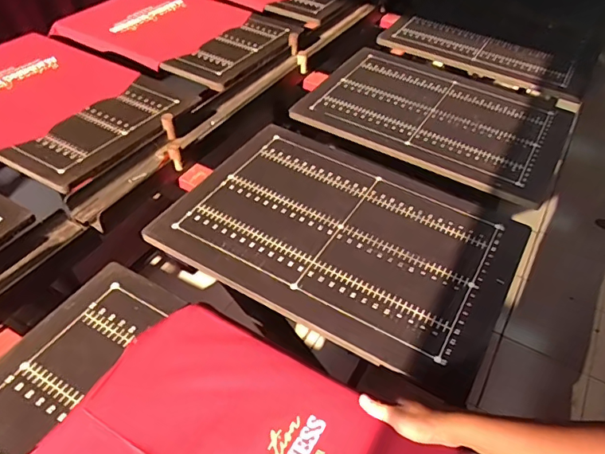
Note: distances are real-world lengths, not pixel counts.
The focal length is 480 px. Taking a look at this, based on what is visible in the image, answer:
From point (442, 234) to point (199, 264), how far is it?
0.443 m

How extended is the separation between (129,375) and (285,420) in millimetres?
218

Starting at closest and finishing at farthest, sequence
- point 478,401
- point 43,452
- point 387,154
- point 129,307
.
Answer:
1. point 43,452
2. point 129,307
3. point 387,154
4. point 478,401

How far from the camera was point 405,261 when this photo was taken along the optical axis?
0.836m

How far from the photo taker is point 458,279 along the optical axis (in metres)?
0.812

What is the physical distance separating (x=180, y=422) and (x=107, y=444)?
0.087 metres

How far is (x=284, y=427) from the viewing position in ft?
2.040

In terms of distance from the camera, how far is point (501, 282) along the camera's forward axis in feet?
2.631

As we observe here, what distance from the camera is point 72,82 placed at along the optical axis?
1.331 metres

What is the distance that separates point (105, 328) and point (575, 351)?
6.266ft

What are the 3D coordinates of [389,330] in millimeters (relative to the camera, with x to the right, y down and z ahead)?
(137, 162, 738)

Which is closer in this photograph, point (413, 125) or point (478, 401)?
point (413, 125)

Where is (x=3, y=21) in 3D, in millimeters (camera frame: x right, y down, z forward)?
(-1123, -775, 1889)

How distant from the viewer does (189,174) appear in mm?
1031

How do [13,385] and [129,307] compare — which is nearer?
[13,385]

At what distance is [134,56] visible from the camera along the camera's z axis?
1395mm

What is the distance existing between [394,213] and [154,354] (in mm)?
493

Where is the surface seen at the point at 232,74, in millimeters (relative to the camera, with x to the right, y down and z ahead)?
(-188, -415, 1317)

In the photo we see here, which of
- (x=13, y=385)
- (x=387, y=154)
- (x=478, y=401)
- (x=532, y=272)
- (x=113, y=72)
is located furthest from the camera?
(x=532, y=272)

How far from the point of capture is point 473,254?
2.821 ft

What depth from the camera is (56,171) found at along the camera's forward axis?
3.266ft

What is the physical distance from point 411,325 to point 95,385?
45.6 centimetres

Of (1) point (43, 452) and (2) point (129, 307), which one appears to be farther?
(2) point (129, 307)
